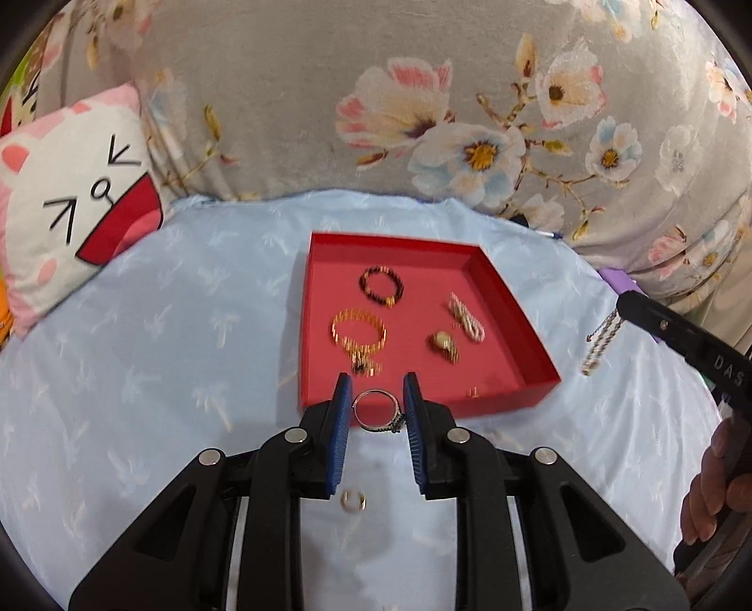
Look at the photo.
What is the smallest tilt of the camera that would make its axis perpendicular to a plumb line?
42°
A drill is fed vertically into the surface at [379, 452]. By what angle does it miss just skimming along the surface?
90°
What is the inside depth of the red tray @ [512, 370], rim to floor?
0.043 metres
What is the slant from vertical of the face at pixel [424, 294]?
88°
